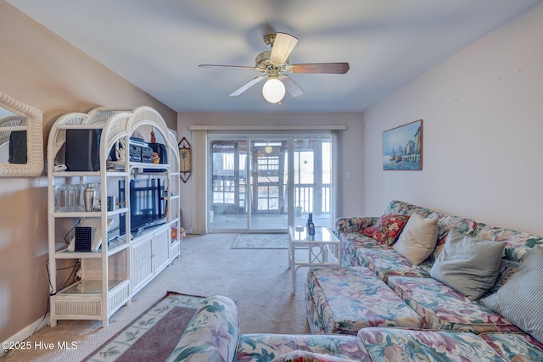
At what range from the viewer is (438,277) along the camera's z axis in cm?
171

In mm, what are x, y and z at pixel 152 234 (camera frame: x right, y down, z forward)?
(-1320, 592, 2547)

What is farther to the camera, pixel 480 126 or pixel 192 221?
pixel 192 221

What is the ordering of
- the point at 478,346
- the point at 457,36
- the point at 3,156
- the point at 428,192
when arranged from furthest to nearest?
the point at 428,192 > the point at 457,36 > the point at 3,156 > the point at 478,346

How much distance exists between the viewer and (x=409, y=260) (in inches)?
83.3

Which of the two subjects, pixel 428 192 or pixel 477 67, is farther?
pixel 428 192

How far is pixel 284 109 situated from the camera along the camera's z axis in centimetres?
423

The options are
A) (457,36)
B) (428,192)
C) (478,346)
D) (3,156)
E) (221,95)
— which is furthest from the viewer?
(221,95)

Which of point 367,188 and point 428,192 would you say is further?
point 367,188

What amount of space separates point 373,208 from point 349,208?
52 centimetres

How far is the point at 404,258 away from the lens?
7.06 feet

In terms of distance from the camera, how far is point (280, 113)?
14.6 feet

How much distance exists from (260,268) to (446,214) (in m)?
2.20

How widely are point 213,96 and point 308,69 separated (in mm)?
1914

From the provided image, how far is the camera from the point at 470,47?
6.84ft

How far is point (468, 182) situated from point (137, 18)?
3.12 metres

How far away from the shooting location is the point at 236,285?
254 cm

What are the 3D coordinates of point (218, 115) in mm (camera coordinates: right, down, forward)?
(-1033, -1272, 4480)

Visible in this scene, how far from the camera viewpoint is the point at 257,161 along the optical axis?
15.4ft

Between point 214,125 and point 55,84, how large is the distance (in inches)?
104

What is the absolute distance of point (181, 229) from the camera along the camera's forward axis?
4117mm

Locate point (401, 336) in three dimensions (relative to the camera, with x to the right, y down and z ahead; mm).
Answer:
(610, 732, 1078)

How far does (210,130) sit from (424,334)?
13.9 ft
